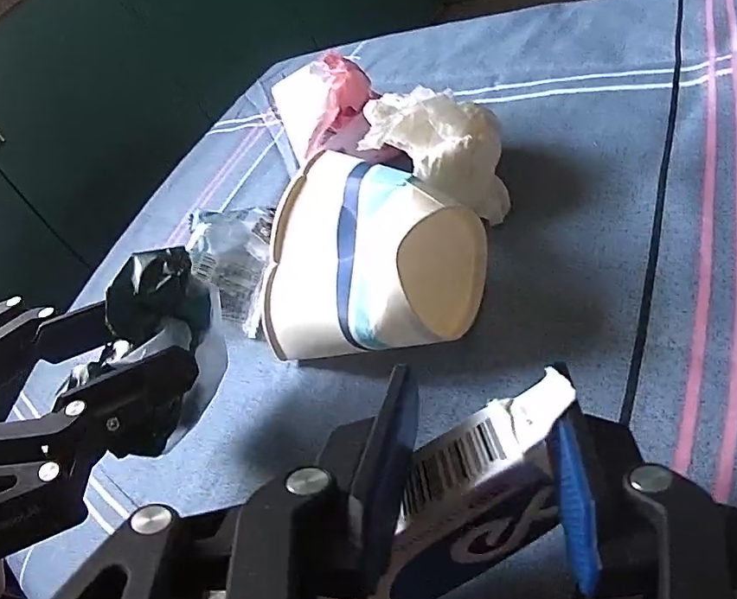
What is the depth value of the tipped paper cup at pixel [386, 274]?
6.9 inches
Now find how far the spot at pixel [163, 66] is from the tipped paper cup at pixel [386, 274].
34.2 inches
Which of the white tissue at pixel [442, 136] or the flat white-and-blue toothpaste box at pixel [481, 516] is the shorter distance from the camera?
The flat white-and-blue toothpaste box
Please determine whether the spot at pixel [403, 246] is closer to the camera than the spot at pixel [240, 156]. Write 1 for yes and 0 for no.
1
Looking at this photo, what's the depth of the spot at pixel [359, 539]?
2.9 inches
